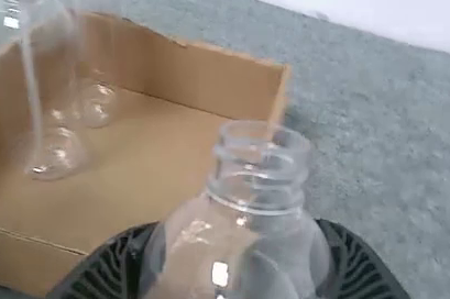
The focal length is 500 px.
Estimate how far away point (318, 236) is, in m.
0.115
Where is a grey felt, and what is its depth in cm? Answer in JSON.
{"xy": [443, 159], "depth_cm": 28.8}
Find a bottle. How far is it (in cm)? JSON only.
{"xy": [236, 266], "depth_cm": 10.5}
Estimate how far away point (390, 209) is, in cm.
26.1
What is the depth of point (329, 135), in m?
0.289
